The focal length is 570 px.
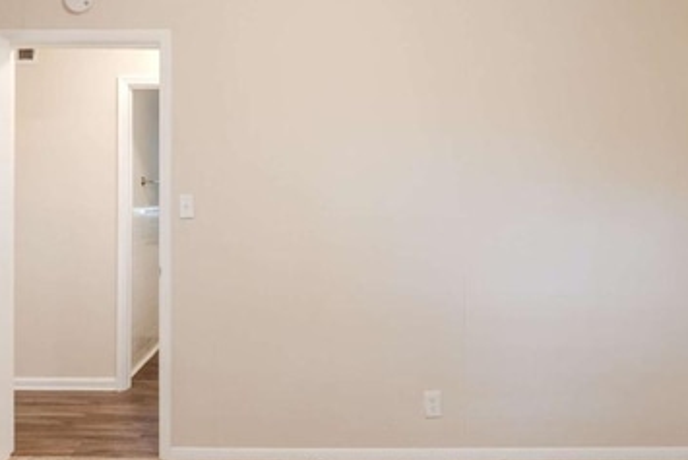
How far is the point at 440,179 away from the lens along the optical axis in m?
2.81

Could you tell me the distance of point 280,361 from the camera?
9.11 ft

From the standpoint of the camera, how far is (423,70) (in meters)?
2.78

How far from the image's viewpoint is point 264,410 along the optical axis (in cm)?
278

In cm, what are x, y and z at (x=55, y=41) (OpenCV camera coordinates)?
(-140, -91, 264)

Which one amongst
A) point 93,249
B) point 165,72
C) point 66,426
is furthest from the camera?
point 93,249

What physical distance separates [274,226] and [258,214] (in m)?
0.09

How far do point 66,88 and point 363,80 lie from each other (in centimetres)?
220

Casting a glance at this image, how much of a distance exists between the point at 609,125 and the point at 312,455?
2123 mm

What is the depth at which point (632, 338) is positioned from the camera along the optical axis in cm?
294

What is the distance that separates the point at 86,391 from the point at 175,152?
2.05 m

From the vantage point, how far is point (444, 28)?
9.13 feet

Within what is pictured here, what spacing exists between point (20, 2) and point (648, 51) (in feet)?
9.93

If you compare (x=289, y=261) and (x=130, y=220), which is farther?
(x=130, y=220)

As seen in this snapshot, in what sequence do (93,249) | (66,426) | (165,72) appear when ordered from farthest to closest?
(93,249) > (66,426) > (165,72)

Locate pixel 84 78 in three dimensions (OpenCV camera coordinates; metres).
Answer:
(-1.77, -1.02, 3.71)

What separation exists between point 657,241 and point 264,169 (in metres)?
1.92

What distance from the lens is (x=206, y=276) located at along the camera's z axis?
8.93ft

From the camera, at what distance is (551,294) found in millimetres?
2891

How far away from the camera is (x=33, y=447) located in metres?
2.88

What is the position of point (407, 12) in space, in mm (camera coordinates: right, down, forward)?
(295, -1042, 2764)

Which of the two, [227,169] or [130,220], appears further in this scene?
[130,220]
